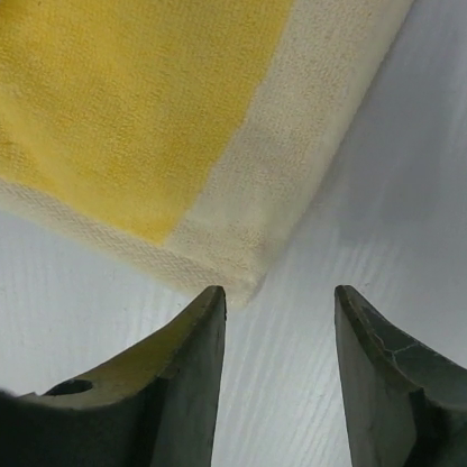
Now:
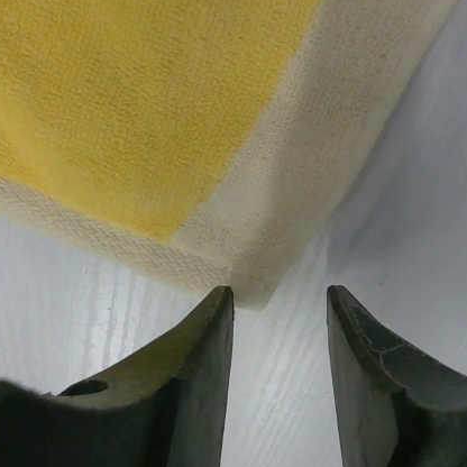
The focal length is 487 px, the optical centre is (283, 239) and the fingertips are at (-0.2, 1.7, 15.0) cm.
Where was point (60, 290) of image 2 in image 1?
[85, 291]
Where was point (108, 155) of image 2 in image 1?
[109, 168]
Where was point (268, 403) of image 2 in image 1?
[282, 404]
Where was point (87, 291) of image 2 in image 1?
[107, 292]
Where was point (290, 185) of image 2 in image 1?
[262, 196]
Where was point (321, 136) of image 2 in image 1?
[286, 153]
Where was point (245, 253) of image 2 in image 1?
[228, 256]
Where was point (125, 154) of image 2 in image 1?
[122, 167]
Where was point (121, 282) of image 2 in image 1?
[135, 284]
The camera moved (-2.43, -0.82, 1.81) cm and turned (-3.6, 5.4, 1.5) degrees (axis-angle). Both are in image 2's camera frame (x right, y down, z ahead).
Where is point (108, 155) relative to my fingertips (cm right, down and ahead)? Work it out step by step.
Same point in image 1: (109, 168)
Lens distortion: small
Without the rotation = (109, 168) rotated by (3.6, -5.4, -1.5) degrees = (51, 138)
Shift in x = 51 − 108 = -57 px
Pixels from centre = 51 − 283 = -232 px
Depth = (focal length × move right − pixels from centre × move ahead) / shift = (487 × (-2.43) − (-232) × 1.81) / (-57) = (-1183.41 − (-419.92)) / (-57) = -763.49 / (-57) = 13.4 cm
Right of the camera = (x − centre x) × depth / focal length = (108 − 283) × 13.4 / 487 = -4.8 cm
Down from the camera = (y − centre y) × depth / focal length = (155 − 239) × 13.4 / 487 = -2.3 cm
From the fingertips = (right, down, depth) − fingertips = (-4.8, -2.3, 13.4) − (-0.2, 1.7, 15.0) = (-4.6, -4.0, -1.6) cm
If I closed now, would that point be between the fingertips? no
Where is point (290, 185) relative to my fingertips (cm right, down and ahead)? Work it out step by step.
Same point in image 1: (262, 196)
Lens distortion: small
Without the rotation = (262, 196) rotated by (3.6, -5.4, -1.5) degrees = (214, 166)
Shift in x = 214 − 290 = -76 px
Pixels from centre = 214 − 283 = -69 px
Depth = (focal length × move right − pixels from centre × move ahead) / shift = (487 × (-2.43) − (-69) × 1.81) / (-76) = (-1183.41 − (-124.89)) / (-76) = -1058.52 / (-76) = 13.9 cm
Right of the camera = (x − centre x) × depth / focal length = (290 − 283) × 13.9 / 487 = 0.2 cm
Down from the camera = (y − centre y) × depth / focal length = (185 − 239) × 13.9 / 487 = -1.5 cm
From the fingertips = (right, down, depth) − fingertips = (0.2, -1.5, 13.9) − (-0.2, 1.7, 15.0) = (0.4, -3.2, -1.1) cm
If I closed now, would that point be between the fingertips? no
